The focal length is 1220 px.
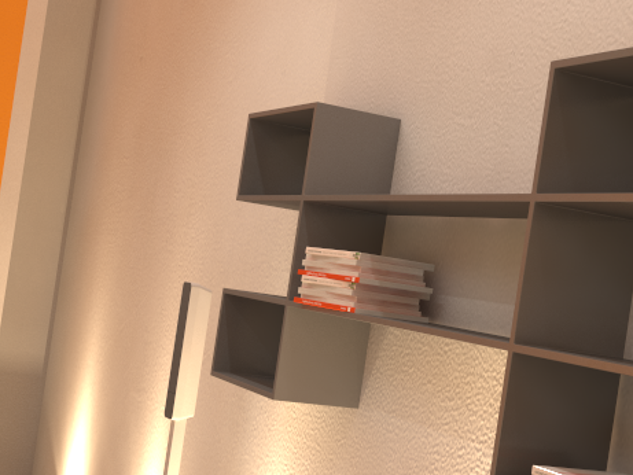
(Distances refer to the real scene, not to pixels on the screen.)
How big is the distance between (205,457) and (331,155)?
149cm

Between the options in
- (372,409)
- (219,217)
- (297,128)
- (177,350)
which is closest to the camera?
(372,409)

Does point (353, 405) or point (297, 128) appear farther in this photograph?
point (297, 128)

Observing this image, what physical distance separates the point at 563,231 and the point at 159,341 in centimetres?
285

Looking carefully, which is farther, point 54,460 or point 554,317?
point 54,460

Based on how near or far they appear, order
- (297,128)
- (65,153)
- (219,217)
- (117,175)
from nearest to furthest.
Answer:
(297,128), (219,217), (117,175), (65,153)

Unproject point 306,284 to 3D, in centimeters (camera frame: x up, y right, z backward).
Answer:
(-12, -2, -306)

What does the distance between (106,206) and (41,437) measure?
1.40 meters

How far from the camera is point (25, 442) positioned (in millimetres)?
6719

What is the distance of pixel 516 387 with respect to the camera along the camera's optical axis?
2.25 meters

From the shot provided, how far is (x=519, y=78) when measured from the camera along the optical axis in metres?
2.82

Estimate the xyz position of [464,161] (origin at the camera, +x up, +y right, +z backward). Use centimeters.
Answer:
(18, 36, -298)

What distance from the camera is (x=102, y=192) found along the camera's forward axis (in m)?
6.04

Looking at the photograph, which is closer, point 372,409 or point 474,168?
point 474,168

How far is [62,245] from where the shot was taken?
22.2 ft

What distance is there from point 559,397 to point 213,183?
249cm

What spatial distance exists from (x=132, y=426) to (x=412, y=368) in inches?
89.9

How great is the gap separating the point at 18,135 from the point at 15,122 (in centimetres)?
6

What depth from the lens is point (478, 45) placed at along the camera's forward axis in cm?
300

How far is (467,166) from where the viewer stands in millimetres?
2963

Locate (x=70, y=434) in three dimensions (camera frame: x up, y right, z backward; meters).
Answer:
(-0.97, -1.21, -5.93)

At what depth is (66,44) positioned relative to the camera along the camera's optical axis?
6756 millimetres

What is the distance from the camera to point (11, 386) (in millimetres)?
6677
